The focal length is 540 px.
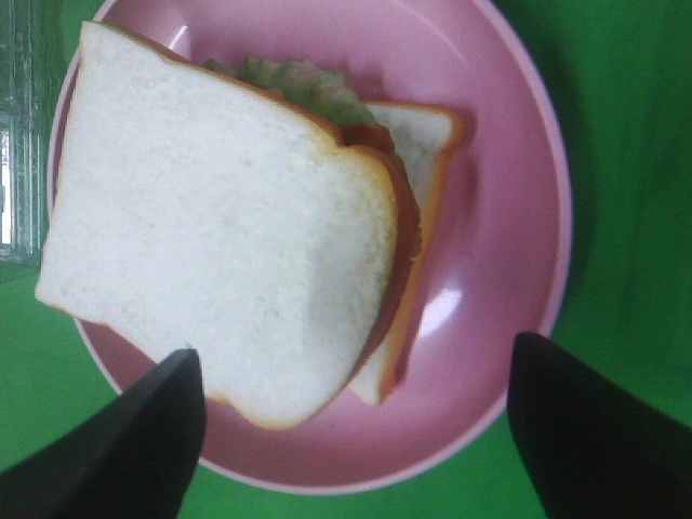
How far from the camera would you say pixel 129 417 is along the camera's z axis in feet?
0.284

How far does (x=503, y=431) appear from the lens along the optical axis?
207 mm

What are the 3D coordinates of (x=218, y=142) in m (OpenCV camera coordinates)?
(-0.041, -0.031, 0.174)

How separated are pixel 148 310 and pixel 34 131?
0.144 m

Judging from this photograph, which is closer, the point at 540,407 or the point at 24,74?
the point at 540,407

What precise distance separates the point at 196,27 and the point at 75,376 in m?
0.192

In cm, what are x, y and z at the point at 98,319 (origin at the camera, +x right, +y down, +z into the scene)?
(-9.3, 3.0, 20.6)

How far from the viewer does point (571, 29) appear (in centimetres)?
17.9

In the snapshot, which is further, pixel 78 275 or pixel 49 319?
pixel 49 319

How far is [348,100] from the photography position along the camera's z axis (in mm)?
183

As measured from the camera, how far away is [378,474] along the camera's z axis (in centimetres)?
19.4

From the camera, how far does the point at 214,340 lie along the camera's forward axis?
18.5 cm

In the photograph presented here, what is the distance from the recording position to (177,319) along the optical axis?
19.0 cm

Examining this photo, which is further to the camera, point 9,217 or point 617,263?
point 9,217

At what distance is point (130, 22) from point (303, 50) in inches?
2.89

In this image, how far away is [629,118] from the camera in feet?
0.579

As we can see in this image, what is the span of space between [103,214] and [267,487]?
0.394 ft

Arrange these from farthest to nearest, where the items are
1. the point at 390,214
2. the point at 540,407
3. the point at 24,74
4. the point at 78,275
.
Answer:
the point at 24,74, the point at 78,275, the point at 390,214, the point at 540,407

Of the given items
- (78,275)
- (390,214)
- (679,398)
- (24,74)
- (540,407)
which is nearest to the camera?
(540,407)

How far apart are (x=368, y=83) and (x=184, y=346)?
0.116 metres

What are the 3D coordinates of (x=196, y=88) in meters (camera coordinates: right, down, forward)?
(-0.048, -0.049, 0.174)

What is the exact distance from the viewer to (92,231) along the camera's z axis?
200 millimetres

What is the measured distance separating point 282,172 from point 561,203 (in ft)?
0.273
